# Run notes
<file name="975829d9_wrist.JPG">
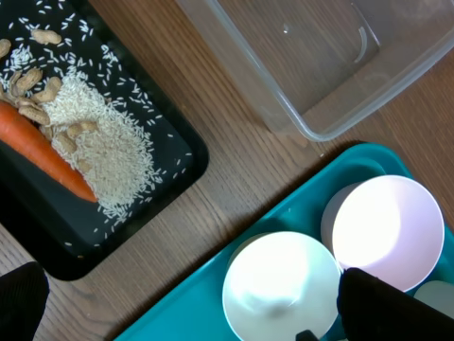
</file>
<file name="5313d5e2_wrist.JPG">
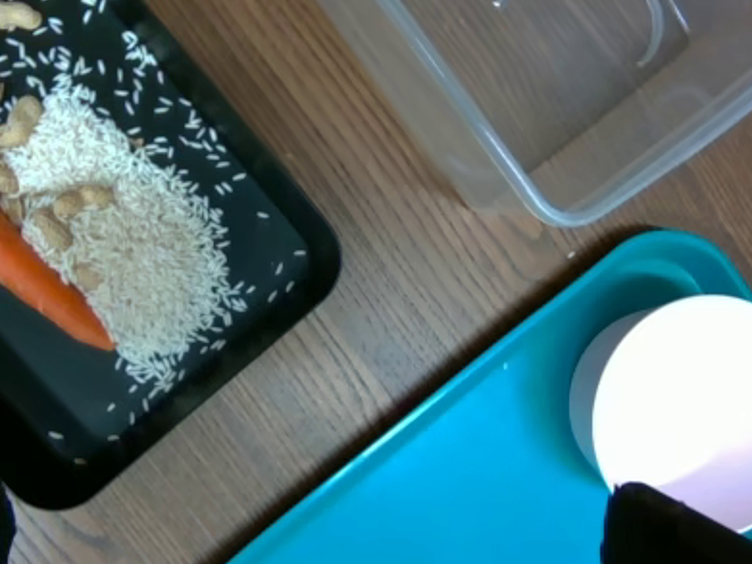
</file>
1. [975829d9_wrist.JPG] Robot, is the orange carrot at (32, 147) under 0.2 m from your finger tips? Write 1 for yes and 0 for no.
0
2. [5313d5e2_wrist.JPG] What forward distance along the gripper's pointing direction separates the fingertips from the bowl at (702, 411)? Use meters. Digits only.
0.199
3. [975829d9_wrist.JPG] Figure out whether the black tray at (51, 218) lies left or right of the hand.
left
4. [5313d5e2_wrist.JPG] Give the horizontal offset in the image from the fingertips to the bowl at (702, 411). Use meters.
right 0.211
